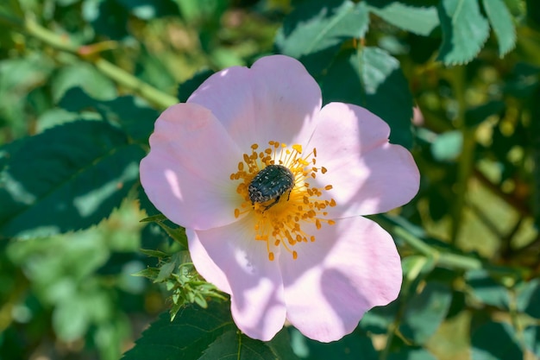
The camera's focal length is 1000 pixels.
Tell me: the point at 213,5 or the green leaf at 373,88, which is nearer the camera?
Answer:
the green leaf at 373,88
I need to know: is the flower center over 120 mm from the camera?
Answer:
yes
Estimate the camera's range to the beetle shell. Report lengths in mm.
Answer:
202 mm
Let me know the depth of the pink rose flower. Report lengths in mm.
Answer:
211 mm
Estimate how far from the lens the light pink petal at 263,102 is. Report lengths in mm.
Answer:
204 mm
Tell me the distance from the camera to the point at 58,222. Report lengths in mm.
Answer:
220 mm
Please give distance of the flower center at 282,195 from the pink rose flower at 280,205. Report lengths in mm.
Answer:
5 mm
